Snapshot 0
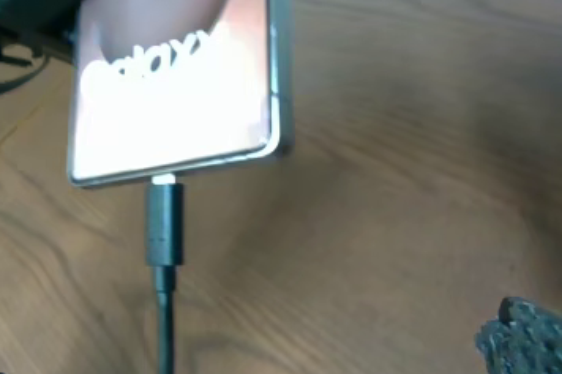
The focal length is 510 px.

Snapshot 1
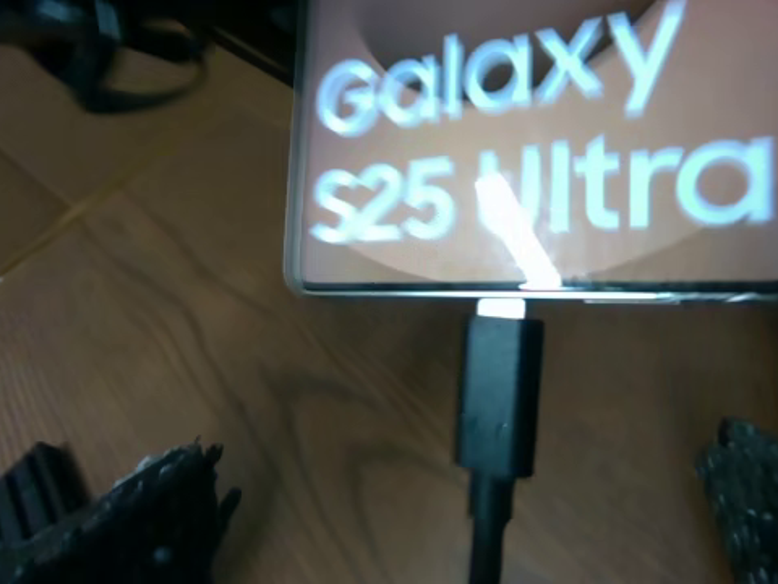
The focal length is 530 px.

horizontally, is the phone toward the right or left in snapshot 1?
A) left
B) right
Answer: B) right
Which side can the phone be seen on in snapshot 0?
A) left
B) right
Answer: A) left
